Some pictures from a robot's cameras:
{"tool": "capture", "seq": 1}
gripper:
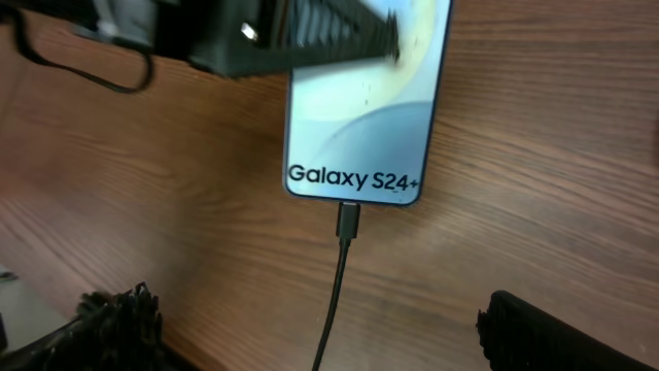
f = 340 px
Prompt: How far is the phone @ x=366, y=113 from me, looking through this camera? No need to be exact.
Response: approx. 7 in

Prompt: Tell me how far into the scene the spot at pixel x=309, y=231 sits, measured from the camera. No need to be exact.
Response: approx. 15 in

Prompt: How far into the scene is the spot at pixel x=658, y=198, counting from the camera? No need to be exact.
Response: approx. 11 in

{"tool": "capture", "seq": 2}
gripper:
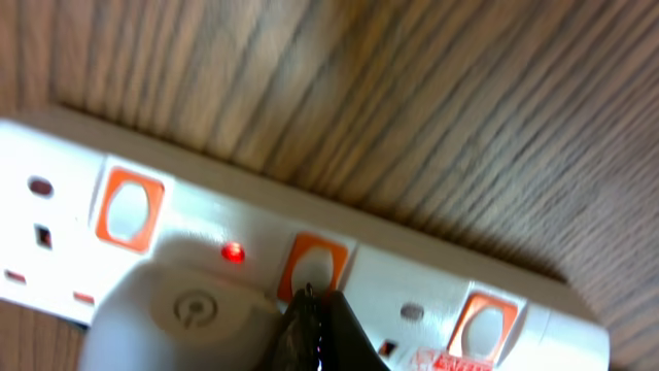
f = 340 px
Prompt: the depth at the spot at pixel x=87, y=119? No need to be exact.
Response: approx. 4 in

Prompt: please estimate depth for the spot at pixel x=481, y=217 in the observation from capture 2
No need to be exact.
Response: approx. 4 in

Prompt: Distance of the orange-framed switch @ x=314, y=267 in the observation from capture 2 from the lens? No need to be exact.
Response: approx. 4 in

